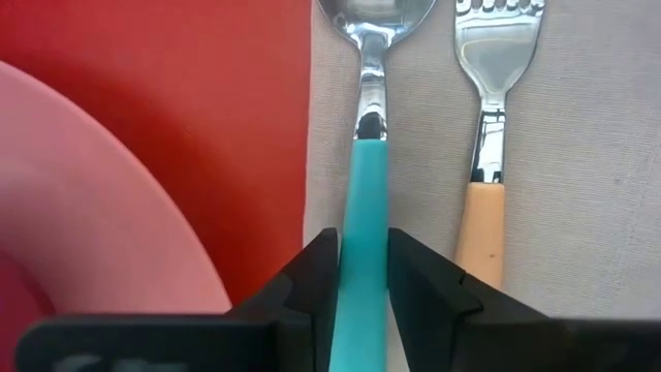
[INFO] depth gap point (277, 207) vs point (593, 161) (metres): 0.03
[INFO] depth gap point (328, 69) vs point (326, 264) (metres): 0.02
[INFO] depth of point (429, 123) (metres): 0.10
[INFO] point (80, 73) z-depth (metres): 0.12
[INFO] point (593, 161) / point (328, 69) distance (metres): 0.08
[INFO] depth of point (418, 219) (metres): 0.10
